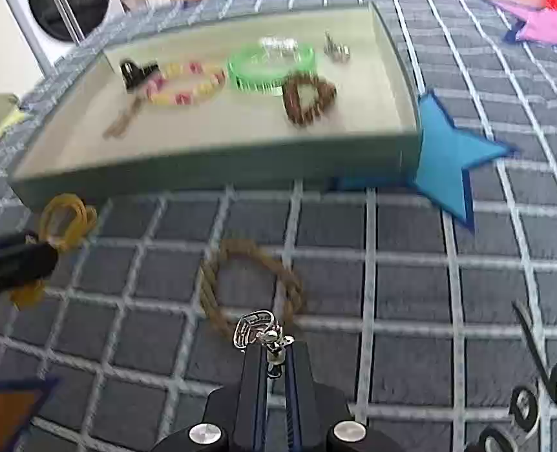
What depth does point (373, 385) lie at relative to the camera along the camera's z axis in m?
0.158

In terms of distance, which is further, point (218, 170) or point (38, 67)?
point (38, 67)

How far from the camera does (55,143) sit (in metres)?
0.305

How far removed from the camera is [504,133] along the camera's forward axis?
0.796 feet

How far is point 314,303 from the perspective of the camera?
0.187 meters

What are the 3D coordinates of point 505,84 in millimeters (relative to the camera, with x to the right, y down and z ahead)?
(190, -122, 279)

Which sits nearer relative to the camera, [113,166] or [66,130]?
[113,166]

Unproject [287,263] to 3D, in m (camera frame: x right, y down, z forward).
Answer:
(0.004, 0.019, 0.204)

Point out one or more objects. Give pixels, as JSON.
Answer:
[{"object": "small silver pendant", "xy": [260, 330]}]

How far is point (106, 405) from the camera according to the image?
16.8 centimetres

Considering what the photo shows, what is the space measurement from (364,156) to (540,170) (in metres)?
0.123

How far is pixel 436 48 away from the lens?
0.325m

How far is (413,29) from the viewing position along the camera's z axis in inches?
13.98

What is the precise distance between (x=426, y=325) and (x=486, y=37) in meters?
0.324

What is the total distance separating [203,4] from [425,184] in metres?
0.431

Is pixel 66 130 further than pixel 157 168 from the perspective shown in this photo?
Yes

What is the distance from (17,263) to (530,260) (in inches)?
9.97

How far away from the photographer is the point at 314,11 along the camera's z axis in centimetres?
34.0
